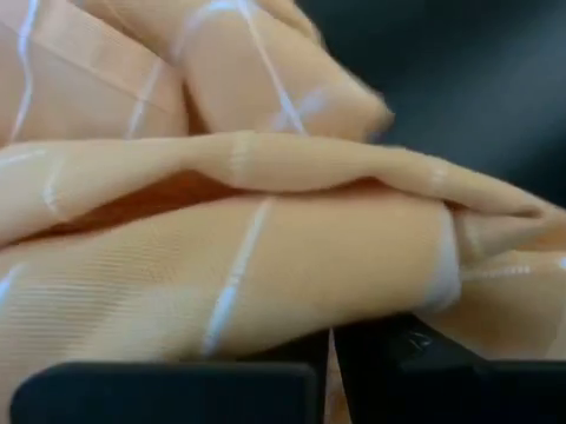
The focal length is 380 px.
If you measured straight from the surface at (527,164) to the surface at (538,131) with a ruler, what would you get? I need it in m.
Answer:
0.040 m
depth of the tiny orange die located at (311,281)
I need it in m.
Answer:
I don't see any tiny orange die in this image.
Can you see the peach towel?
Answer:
yes
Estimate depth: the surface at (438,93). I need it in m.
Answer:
0.316 m
